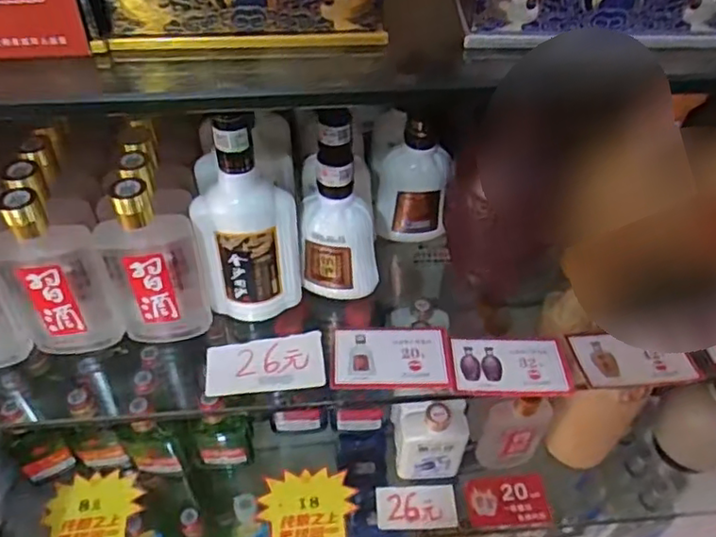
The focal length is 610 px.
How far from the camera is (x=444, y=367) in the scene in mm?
460

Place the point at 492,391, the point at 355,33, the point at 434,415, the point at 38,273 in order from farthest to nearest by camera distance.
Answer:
the point at 434,415, the point at 492,391, the point at 38,273, the point at 355,33

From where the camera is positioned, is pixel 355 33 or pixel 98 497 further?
pixel 98 497

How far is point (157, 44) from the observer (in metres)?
0.275

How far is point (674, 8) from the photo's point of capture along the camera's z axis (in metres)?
0.267

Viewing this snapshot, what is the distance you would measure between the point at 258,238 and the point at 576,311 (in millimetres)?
378

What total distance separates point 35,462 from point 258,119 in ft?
1.527

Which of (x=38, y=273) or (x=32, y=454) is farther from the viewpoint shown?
(x=32, y=454)

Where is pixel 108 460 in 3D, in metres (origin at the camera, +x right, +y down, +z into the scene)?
(-0.288, 0.222, 0.704)

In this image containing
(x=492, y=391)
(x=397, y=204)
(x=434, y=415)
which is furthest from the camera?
(x=434, y=415)

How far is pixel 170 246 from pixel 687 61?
12.95 inches

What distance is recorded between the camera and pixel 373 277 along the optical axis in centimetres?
50.4

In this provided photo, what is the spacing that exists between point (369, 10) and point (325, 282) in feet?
0.846

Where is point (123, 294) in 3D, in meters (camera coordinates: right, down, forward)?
(-0.170, 0.019, 0.437)

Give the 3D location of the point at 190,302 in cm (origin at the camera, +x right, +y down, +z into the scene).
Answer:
(-12.6, 2.5, 45.5)

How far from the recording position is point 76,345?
465mm

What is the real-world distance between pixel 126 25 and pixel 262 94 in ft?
0.279

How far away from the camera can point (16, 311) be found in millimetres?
426

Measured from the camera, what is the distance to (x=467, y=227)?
0.465m

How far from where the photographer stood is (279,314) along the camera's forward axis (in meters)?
0.495

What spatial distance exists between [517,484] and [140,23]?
63.3 cm

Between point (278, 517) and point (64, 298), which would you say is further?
point (278, 517)

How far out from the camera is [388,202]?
525 mm
